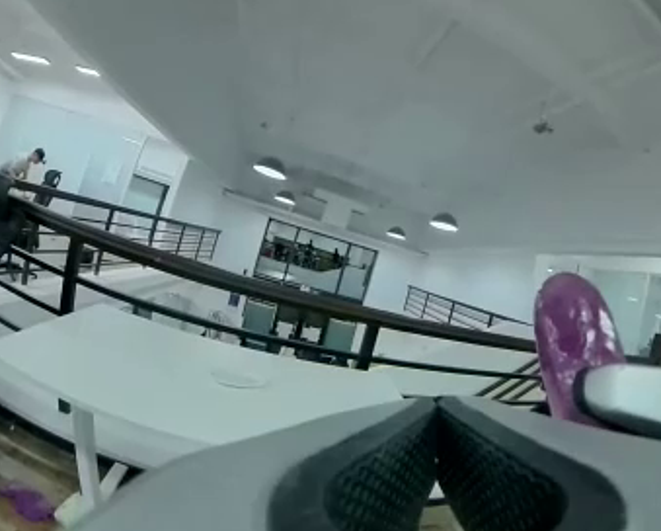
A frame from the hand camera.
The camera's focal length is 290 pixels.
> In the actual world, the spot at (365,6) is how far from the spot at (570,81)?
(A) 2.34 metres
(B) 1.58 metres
(A)
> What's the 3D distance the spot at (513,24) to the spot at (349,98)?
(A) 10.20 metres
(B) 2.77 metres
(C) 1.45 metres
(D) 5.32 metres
(B)
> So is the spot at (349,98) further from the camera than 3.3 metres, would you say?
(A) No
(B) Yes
(B)
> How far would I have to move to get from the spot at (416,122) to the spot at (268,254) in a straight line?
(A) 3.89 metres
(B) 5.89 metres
(B)
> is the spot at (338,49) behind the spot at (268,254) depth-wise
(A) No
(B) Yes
(A)
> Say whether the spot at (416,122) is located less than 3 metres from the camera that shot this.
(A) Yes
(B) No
(B)
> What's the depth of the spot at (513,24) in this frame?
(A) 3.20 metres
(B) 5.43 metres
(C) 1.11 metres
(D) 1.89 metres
(D)
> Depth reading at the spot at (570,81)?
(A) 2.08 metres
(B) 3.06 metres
(A)
